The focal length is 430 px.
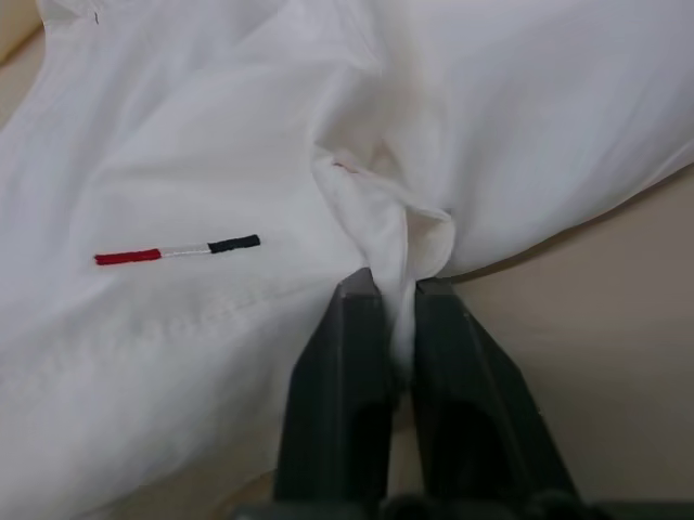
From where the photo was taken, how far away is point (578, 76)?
0.284 feet

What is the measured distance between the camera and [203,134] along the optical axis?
0.123 m

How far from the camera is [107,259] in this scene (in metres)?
0.113

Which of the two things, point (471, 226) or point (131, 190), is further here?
point (131, 190)

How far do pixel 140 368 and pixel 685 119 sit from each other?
11.2 cm

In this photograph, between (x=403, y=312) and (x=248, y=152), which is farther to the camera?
(x=248, y=152)

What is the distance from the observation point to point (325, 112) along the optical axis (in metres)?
0.103

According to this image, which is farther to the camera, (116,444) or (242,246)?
(242,246)

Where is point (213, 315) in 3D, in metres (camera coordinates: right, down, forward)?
(-0.028, 0.012, 0.090)

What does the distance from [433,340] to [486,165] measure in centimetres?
4.4

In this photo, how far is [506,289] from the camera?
96mm

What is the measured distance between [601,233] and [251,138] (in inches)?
3.57

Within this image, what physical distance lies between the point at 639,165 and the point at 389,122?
5.3 cm

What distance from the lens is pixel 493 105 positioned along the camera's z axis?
9.2cm

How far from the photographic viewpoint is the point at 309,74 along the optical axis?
11.4 cm

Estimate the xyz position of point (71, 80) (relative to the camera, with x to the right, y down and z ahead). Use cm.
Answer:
(-15.1, -9.9, 23.0)

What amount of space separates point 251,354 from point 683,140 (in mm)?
92

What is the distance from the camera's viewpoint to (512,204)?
0.089m

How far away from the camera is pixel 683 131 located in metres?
0.079

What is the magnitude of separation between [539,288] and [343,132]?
5.8 cm

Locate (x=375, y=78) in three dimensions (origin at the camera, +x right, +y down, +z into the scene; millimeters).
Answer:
(7, -45, 105)
